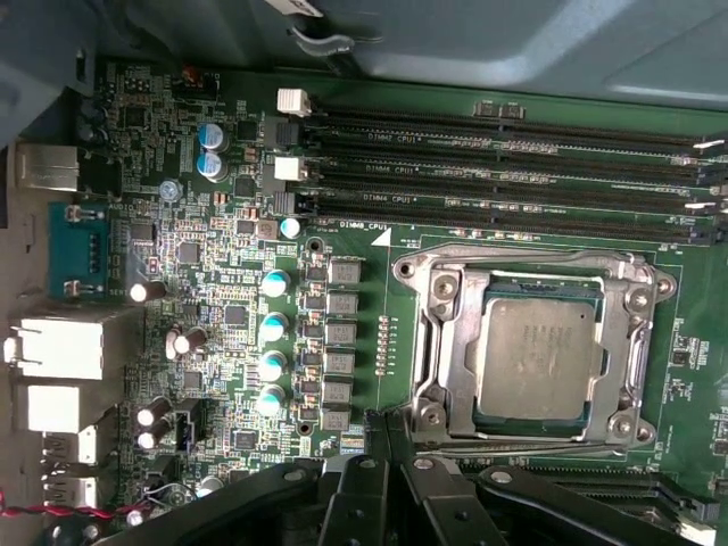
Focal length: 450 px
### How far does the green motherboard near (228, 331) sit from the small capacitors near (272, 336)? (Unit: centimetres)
About 1.9 cm.

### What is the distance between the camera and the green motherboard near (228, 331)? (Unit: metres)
About 0.163 m.

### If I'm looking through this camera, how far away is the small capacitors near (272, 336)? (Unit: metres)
About 0.156 m.

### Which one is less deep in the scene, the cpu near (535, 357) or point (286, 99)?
Point (286, 99).

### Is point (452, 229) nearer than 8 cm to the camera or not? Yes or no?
No.

